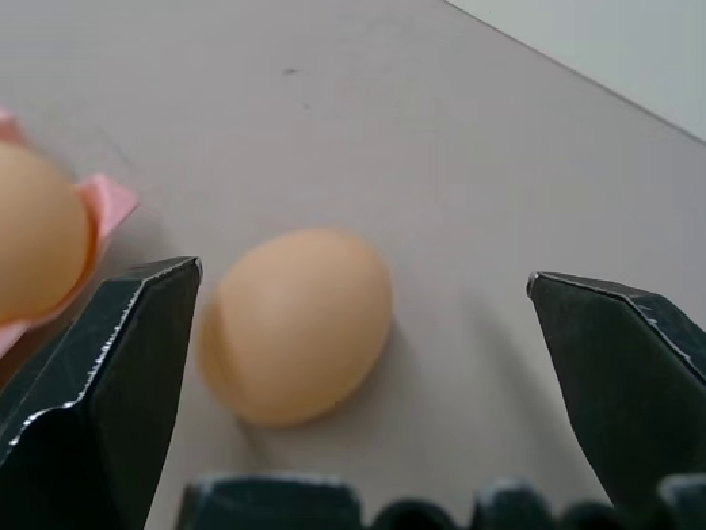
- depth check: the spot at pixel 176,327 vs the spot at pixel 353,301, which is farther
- The spot at pixel 353,301 is further away.
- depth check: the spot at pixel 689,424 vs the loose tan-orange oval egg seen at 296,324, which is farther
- The loose tan-orange oval egg seen at 296,324 is further away.
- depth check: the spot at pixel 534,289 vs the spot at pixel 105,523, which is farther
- The spot at pixel 534,289 is further away.
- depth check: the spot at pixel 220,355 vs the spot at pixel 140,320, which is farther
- The spot at pixel 220,355 is further away.
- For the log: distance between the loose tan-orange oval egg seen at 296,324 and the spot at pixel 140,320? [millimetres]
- The distance is about 38 millimeters.
